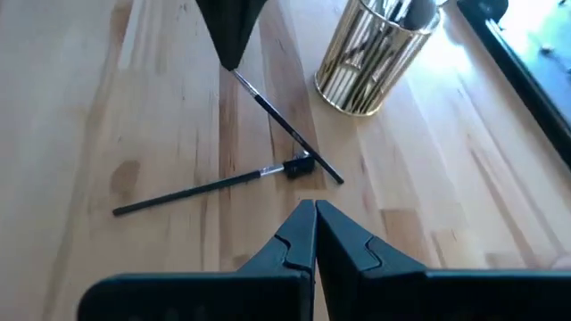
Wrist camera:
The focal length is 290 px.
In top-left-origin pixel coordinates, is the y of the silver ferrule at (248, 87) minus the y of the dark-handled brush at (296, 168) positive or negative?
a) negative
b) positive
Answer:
a) negative
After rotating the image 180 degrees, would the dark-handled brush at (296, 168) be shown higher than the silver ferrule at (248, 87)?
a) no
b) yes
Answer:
b) yes
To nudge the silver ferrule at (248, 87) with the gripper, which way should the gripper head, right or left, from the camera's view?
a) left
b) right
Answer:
a) left
